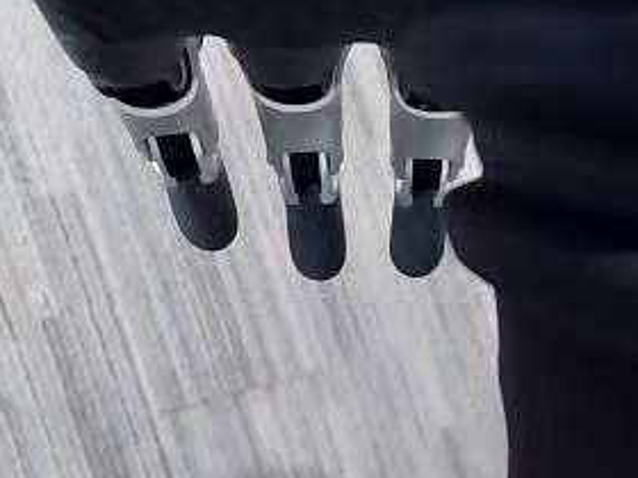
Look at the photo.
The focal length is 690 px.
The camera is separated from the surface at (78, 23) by 11 cm.
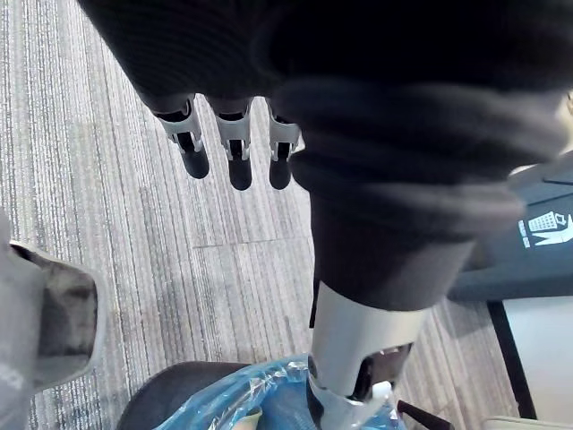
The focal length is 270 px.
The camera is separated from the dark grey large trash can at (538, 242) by 64 cm.
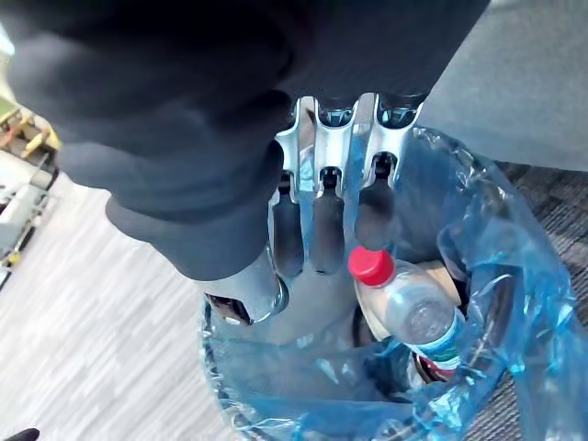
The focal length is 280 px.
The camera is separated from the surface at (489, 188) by 18 cm.
